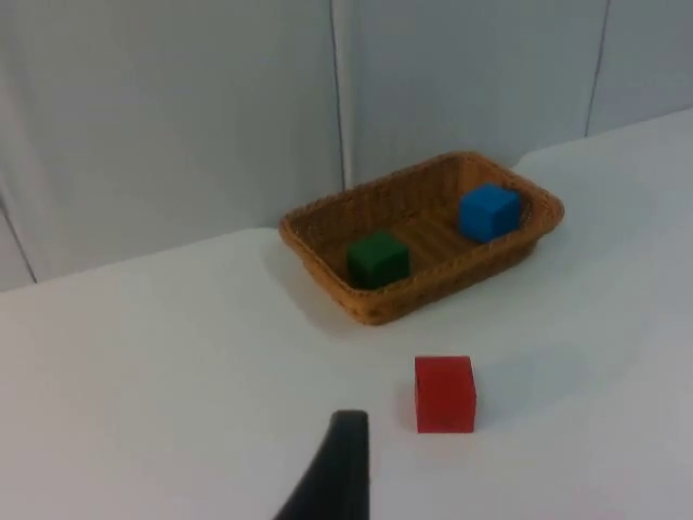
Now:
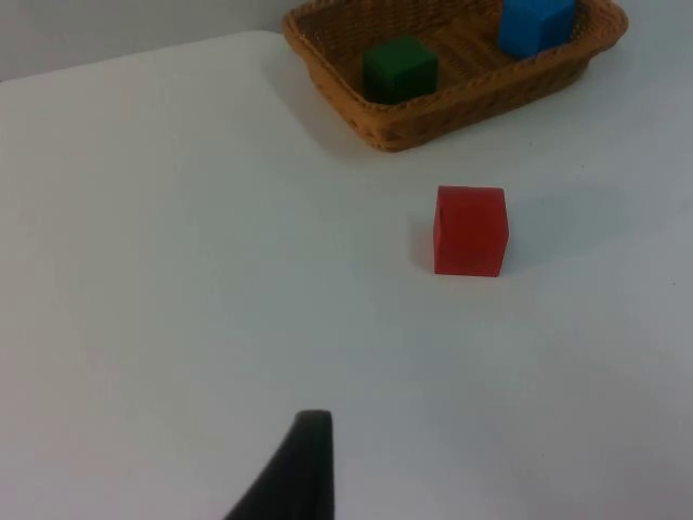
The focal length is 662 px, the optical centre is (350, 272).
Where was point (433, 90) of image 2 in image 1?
[406, 275]
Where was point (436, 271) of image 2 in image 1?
[419, 430]
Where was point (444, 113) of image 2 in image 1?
[417, 292]
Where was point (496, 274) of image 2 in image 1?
[471, 431]
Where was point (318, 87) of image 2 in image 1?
[311, 274]
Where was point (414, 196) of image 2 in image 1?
[396, 364]
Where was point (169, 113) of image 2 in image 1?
[184, 302]
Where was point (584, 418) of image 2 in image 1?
out of view
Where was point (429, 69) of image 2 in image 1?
[402, 257]
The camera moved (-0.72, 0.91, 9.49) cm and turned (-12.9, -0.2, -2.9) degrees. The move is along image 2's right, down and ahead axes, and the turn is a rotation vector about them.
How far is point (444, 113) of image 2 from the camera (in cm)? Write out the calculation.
Match in image 1: (417, 292)
Lens distortion: small
With the camera's turn undone = (417, 292) rotated by (12.9, 0.2, 2.9) degrees = (423, 145)
Parallax in y = 145 − 113 = 32 px
Pixels from centre = 145 − 272 = -127 px
Depth = (focal length × move down − pixels from centre × move ahead) ÷ parallax = (662 × 0.91 − (-127) × 9.49) ÷ 32 = (602.42 − (-1205.23)) ÷ 32 = 1807.65 ÷ 32 = 56.5 cm
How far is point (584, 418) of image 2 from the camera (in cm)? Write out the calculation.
Match in image 1: out of view, so can't triangulate
Depth by eye ≈ 43.2 cm
